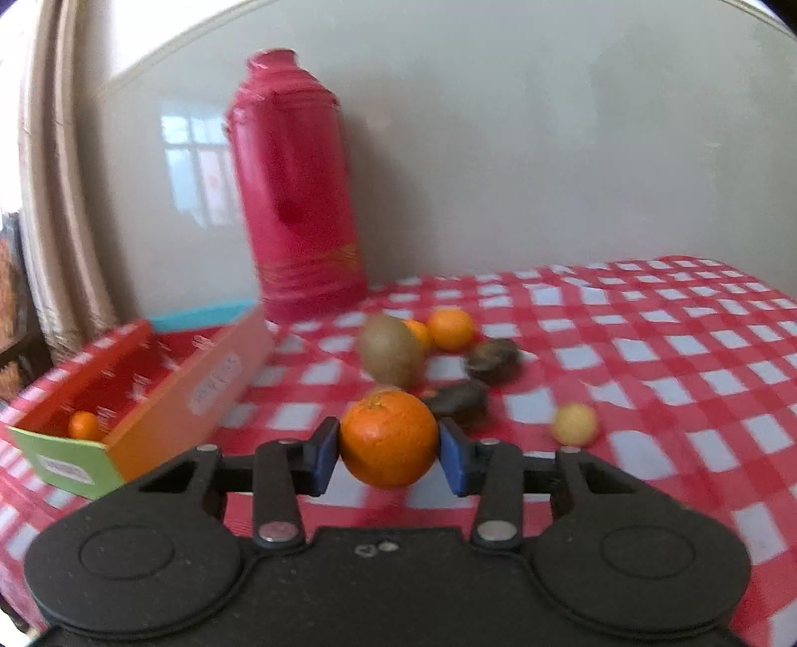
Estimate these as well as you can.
The true width of the kiwi at (391,353) is 5 cm.
The distance from the camera to the box at (159,394) is 20 cm.
